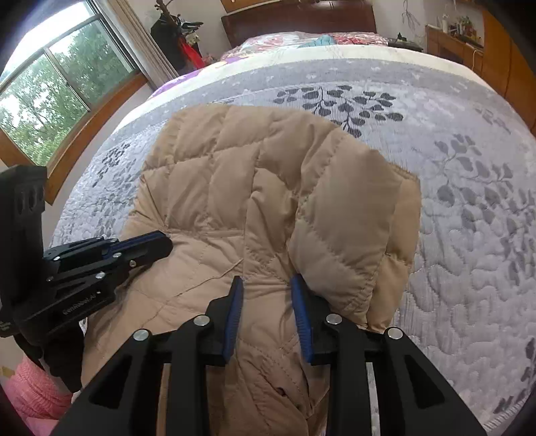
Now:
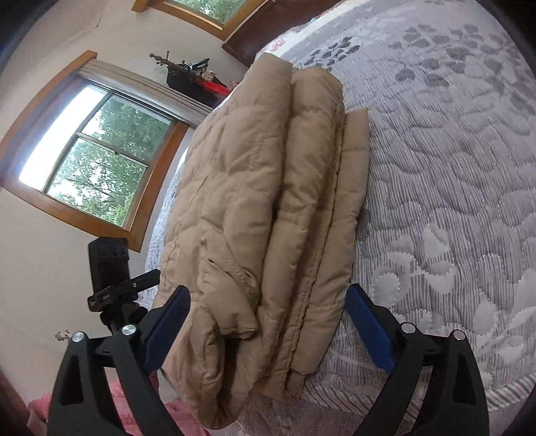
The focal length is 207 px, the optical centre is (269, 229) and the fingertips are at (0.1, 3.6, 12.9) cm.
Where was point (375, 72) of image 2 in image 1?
[417, 168]
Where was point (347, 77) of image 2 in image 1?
[384, 150]
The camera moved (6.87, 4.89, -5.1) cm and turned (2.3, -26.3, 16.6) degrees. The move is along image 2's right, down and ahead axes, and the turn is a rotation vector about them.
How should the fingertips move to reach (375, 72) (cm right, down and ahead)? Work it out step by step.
Match in image 1: (417, 168)
Lens distortion: noticeable, but triangulation still works here
Without the rotation = (417, 168) rotated by (-2.3, 26.3, -16.6) degrees = (596, 57)
Parallax in x = 596 − 375 = 221 px
Pixels from centre = 596 − 269 = 327 px
Depth = (focal length × move right − pixels from centre × move ahead) / parallax = (207 × 6.87 − 327 × (-5.1)) / 221 = (1422.09 − (-1667.7)) / 221 = 3089.79 / 221 = 14.0 cm
Right of the camera ≈ 10.5 cm
Down from the camera ≈ -15.6 cm
Offset = (right, down, depth) − fingertips = (10.5, -15.6, 14.0) − (0.1, 3.6, 12.9) = (10.4, -19.2, 1.1) cm
Would closing now pinch that exact spot? no
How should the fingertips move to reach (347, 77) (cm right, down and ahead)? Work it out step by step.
Match in image 1: (384, 150)
Lens distortion: noticeable, but triangulation still works here
Without the rotation = (384, 150) rotated by (-2.3, 26.3, -16.6) degrees = (512, 65)
Parallax in x = 512 − 347 = 165 px
Pixels from centre = 512 − 269 = 243 px
Depth = (focal length × move right − pixels from centre × move ahead) / parallax = (207 × 6.87 − 243 × (-5.1)) / 165 = (1422.09 − (-1239.3)) / 165 = 2661.39 / 165 = 16.1 cm
Right of the camera ≈ 8.1 cm
Down from the camera ≈ -15.8 cm
Offset = (right, down, depth) − fingertips = (8.1, -15.8, 16.1) − (0.1, 3.6, 12.9) = (8.0, -19.4, 3.2) cm
Would closing now pinch that exact spot? no
